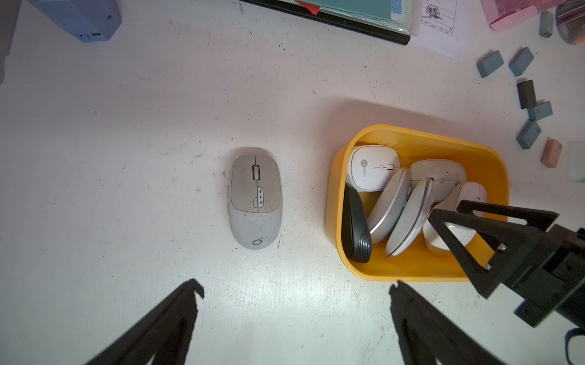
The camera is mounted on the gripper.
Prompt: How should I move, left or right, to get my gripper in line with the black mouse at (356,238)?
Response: right

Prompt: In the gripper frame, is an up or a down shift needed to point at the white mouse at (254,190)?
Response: down

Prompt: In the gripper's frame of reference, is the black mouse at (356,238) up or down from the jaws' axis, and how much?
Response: down 2.9 inches

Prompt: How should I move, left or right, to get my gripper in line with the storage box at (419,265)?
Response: right

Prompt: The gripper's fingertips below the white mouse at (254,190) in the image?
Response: yes

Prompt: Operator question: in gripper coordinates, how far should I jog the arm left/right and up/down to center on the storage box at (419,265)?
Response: right 6.4 inches, then down 4.9 inches

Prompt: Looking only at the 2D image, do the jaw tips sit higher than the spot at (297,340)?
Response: yes

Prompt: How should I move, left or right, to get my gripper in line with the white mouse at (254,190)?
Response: left

